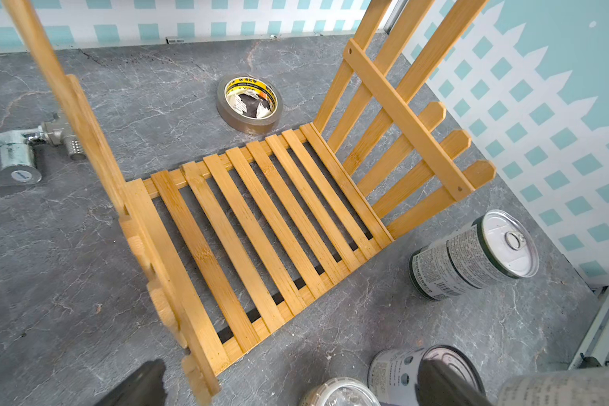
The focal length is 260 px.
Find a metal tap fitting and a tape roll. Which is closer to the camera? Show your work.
Metal tap fitting: at (9, 155), depth ≈ 25.4 cm
Tape roll: at (250, 103), depth ≈ 41.0 cm
Compare the depths: 25.4 < 41.0
Closer: metal tap fitting
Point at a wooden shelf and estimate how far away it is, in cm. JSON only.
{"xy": [277, 226], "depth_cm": 32.4}
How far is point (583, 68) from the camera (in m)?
0.465
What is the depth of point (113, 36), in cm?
40.8
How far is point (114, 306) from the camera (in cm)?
25.5
